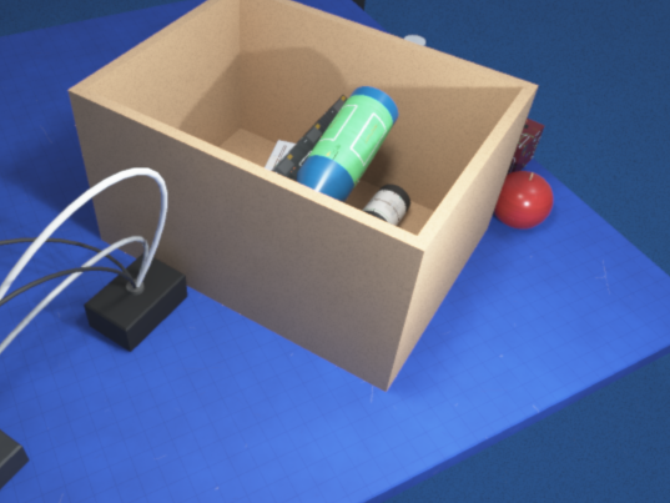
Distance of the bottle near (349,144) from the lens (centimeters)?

72.3 centimeters

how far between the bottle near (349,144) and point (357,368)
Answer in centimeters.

23.8 centimeters

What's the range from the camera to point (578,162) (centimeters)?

241.3 centimeters

